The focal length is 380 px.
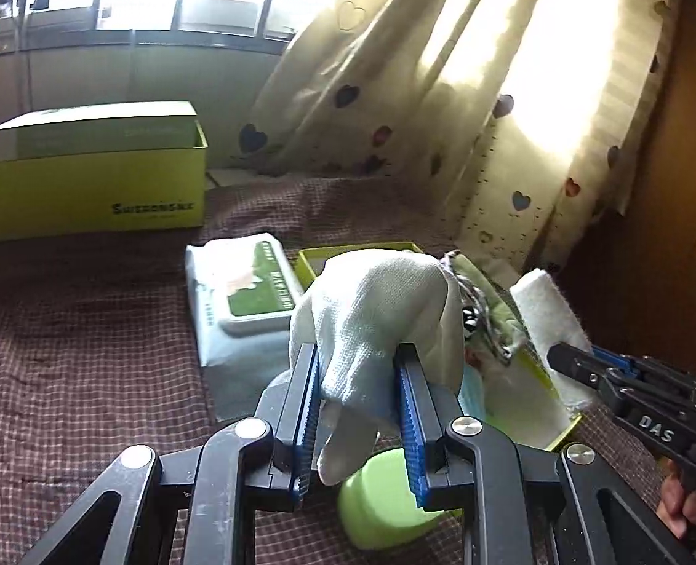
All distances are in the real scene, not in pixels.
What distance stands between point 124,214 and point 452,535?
0.435 m

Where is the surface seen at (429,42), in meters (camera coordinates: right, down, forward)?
(0.140, -0.412, 0.547)

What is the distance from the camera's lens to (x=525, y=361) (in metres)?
0.337

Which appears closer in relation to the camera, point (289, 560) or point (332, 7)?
point (289, 560)

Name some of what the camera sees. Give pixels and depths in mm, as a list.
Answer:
- yellow-green box (93,192): 332 mm
- white knitted glove (380,315): 113 mm
- green cup (386,499): 177 mm

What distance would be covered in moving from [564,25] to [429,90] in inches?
16.64

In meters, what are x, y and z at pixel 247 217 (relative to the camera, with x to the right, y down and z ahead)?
(-0.120, -0.075, 0.432)

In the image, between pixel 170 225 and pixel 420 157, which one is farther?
pixel 420 157

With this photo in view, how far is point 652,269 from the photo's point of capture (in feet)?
2.547

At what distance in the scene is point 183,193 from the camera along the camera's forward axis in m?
0.387

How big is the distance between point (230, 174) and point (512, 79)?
644mm

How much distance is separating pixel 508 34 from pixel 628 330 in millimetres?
835

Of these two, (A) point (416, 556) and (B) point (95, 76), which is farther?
(B) point (95, 76)

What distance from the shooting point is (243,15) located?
48.2cm

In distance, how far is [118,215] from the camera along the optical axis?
362 mm

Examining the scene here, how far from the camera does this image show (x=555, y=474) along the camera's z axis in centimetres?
6.5

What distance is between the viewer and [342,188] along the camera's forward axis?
1.681ft

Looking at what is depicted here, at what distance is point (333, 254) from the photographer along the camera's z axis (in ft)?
1.312
